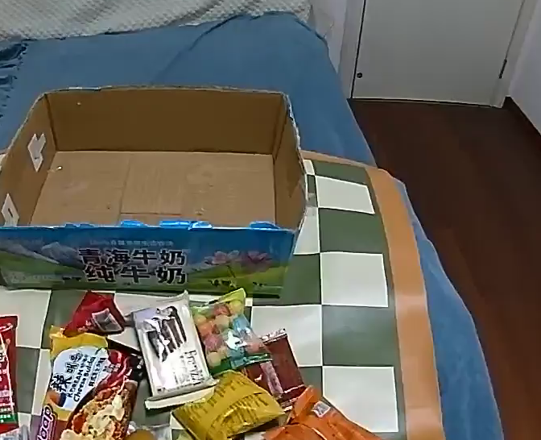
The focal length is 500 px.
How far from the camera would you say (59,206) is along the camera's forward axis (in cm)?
59.5

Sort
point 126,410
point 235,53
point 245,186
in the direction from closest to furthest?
point 126,410, point 245,186, point 235,53

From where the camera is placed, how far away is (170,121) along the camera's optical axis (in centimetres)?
64.4

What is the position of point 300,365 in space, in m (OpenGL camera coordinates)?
(0.030, -0.140, -0.468)

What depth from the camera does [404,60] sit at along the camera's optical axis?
202.4 centimetres

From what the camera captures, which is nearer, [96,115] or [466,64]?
[96,115]

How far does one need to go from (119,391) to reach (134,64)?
1.145 m

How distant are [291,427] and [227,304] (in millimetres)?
143

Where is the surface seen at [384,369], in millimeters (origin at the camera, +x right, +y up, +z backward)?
(113, -143, -463)

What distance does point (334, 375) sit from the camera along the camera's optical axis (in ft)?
1.509

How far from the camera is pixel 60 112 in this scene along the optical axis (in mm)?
625

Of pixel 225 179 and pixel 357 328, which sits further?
pixel 225 179

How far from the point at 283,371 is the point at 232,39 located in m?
1.234

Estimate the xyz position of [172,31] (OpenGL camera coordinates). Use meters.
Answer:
(-0.304, 0.622, -1.512)

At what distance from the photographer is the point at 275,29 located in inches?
59.79

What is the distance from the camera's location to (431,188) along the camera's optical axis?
169.5 cm

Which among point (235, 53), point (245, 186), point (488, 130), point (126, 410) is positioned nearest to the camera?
point (126, 410)

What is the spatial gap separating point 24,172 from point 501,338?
1.261 metres

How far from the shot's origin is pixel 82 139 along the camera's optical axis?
658mm

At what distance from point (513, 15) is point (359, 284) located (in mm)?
1893

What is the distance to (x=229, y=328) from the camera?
1.567 feet

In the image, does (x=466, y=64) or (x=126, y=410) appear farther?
(x=466, y=64)

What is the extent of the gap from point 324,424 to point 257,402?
64 millimetres
